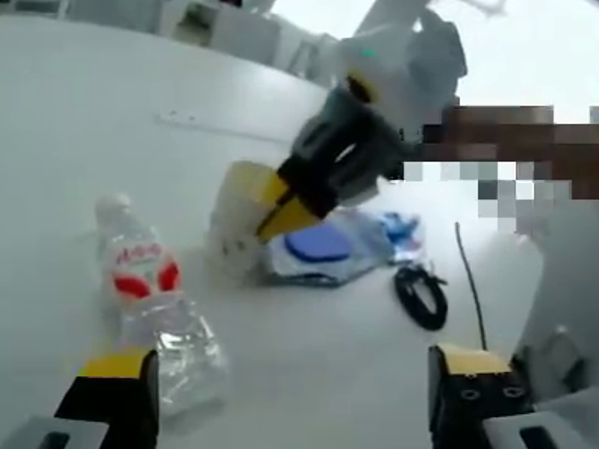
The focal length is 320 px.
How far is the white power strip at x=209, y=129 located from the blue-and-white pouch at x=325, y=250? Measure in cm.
28.2 centimetres

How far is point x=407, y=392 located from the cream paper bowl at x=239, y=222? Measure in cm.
24.8 centimetres

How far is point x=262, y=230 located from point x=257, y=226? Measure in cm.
0.5 centimetres

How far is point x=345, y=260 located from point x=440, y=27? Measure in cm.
30.4 centimetres

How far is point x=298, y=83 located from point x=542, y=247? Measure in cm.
193.8 centimetres

